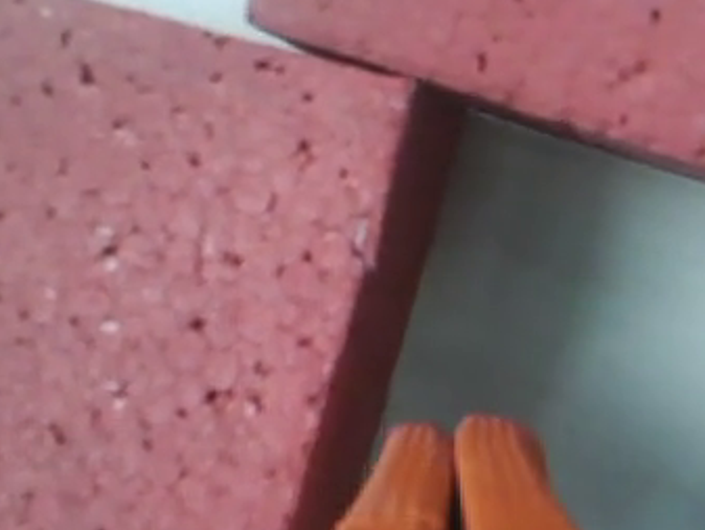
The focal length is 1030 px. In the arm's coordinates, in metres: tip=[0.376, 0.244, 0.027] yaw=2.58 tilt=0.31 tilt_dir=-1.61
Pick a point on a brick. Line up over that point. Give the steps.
Brick: pixel (111, 246)
Spot straight below the gripper: (494, 410)
Offset right in the image ≈ -0.039 m
Offset up in the image ≈ 0.029 m
Image right, in the arm's axes = (cos(yaw), sin(yaw)) = (cos(2.58), sin(2.58)) = (-0.846, 0.533)
Image up, in the arm's axes = (-sin(yaw), cos(yaw)) = (-0.533, -0.846)
Move = offset right × image right + offset up × image up = -0.039 × (-0.846, 0.533) + 0.029 × (-0.533, -0.846) = (0.018, -0.045) m
Goal = tip + move = (0.376, 0.244) + (0.018, -0.045) = (0.394, 0.199) m
Distance to move = √(0.018² + (-0.045)²) = 0.048 m
Lined up already (within 0.02 m)? 0.048 ≥ 0.02, so no
